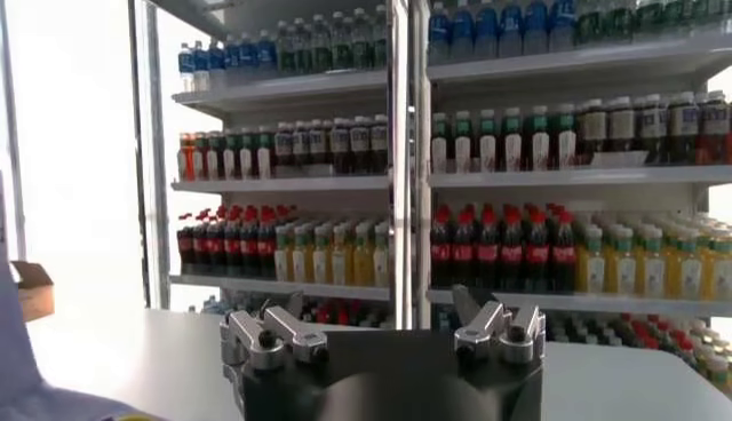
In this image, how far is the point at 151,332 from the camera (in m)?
0.71

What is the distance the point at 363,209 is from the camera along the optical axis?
5.188 feet

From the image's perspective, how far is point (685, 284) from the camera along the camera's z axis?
38.92 inches

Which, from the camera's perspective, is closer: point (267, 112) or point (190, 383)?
point (190, 383)

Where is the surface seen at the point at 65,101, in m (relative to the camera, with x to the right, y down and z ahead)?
(-1.971, -0.737, 2.436)

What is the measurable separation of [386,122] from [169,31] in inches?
64.30

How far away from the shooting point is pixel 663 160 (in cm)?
104.3

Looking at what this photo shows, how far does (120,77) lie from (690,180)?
2.80 metres

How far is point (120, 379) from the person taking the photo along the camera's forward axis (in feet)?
1.78

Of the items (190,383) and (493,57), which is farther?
(493,57)

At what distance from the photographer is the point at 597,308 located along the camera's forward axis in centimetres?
104.1

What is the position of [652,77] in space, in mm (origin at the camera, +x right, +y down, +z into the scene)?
(943, -460, 1255)

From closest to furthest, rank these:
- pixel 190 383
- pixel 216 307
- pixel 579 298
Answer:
pixel 190 383
pixel 579 298
pixel 216 307

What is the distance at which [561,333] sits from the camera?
117.0 cm

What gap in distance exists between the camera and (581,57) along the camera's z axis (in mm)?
1045

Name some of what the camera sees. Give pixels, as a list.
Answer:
- shirt (21, 344)

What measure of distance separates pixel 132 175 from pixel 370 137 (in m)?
1.81

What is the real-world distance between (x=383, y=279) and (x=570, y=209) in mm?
734
